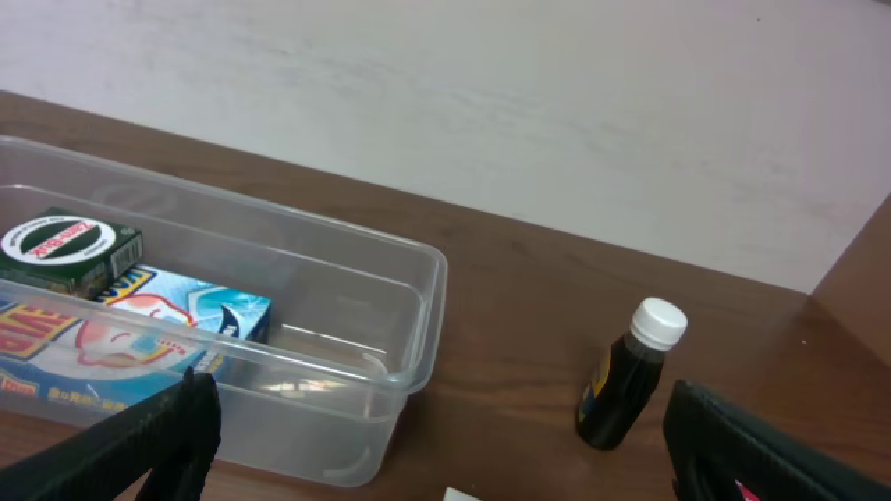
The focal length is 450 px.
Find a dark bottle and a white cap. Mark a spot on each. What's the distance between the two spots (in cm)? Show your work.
Dark bottle: pixel (623, 383), depth ≈ 29.4 cm
White cap: pixel (660, 319), depth ≈ 27.7 cm
Gap in the image plane ≈ 4.7 cm
Depth gap = 29.4 - 27.7 = 1.7 cm
Total distance = √(gap in the image plane² + depth gap²) = √(4.7² + 1.7²) = 5.0 cm
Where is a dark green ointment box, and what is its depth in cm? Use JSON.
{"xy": [70, 252], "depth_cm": 27.3}
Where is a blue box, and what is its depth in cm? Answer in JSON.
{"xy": [103, 368], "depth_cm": 21.2}
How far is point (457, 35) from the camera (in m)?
0.52
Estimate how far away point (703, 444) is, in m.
0.08
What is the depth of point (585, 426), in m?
0.32
